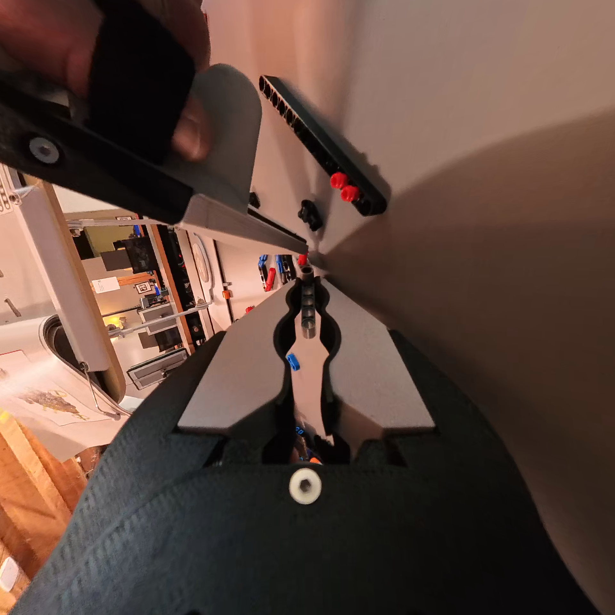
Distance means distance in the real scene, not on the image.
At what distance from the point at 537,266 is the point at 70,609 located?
11.1cm

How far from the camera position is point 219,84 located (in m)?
0.090

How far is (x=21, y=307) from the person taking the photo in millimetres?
316

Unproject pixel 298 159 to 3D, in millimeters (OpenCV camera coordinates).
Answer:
(-5, -80, 138)

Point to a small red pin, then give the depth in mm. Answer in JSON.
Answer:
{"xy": [302, 258], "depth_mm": 145}

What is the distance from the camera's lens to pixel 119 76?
71 millimetres

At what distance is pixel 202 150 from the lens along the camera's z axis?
9.0cm

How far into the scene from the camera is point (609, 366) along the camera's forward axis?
60 mm

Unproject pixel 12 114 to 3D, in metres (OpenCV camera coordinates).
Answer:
(-0.072, -0.047, 0.063)

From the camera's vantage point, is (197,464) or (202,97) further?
(202,97)

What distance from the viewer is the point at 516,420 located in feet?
0.265

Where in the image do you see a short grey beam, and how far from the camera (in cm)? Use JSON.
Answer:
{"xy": [307, 299], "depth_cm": 13.2}

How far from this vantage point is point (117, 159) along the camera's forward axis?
79 millimetres

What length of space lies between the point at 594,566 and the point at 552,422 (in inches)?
1.70

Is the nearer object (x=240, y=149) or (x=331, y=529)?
(x=331, y=529)

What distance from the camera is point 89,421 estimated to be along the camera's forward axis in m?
0.372

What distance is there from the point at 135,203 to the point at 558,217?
0.118 m

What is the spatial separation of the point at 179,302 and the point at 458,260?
1.832 metres

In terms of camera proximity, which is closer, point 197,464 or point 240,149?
point 197,464
